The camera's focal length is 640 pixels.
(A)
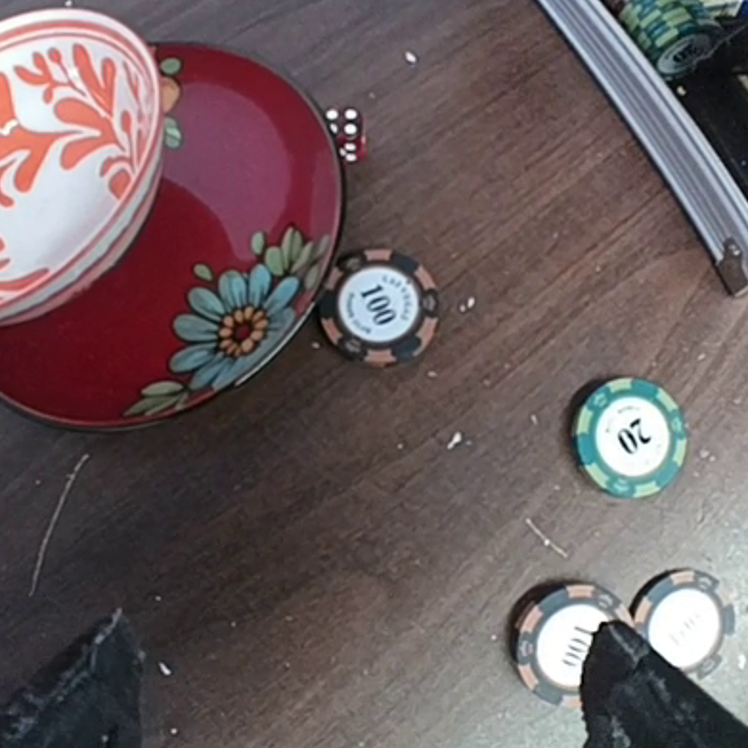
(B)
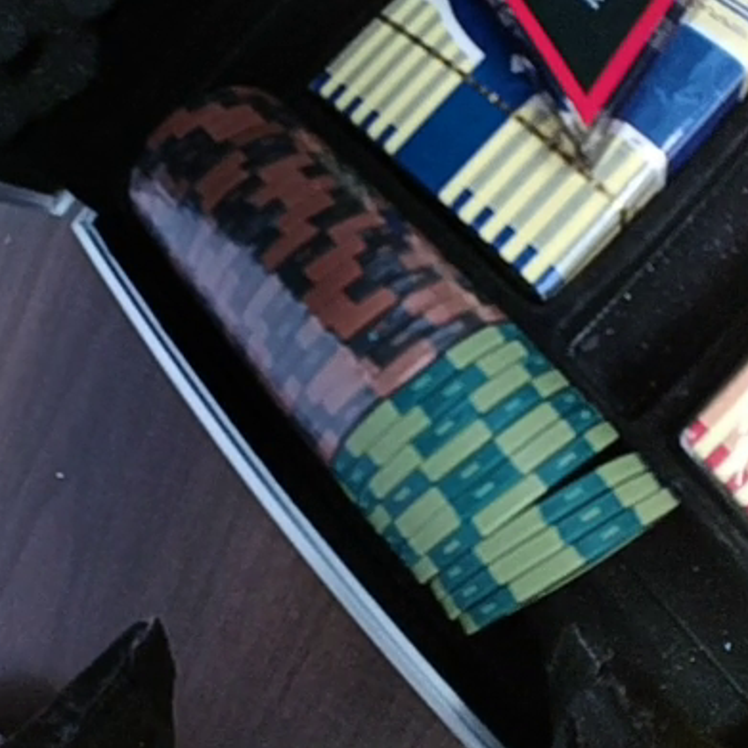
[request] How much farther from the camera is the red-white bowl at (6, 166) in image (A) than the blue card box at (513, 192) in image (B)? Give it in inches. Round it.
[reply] 4 inches
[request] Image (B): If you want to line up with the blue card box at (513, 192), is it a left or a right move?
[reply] right
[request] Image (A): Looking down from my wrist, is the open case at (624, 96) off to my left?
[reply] no
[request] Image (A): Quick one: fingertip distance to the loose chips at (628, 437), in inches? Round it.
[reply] 5 inches
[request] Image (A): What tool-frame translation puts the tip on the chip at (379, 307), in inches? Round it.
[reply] 0 inches right, then 0 inches up, then 5 inches forward
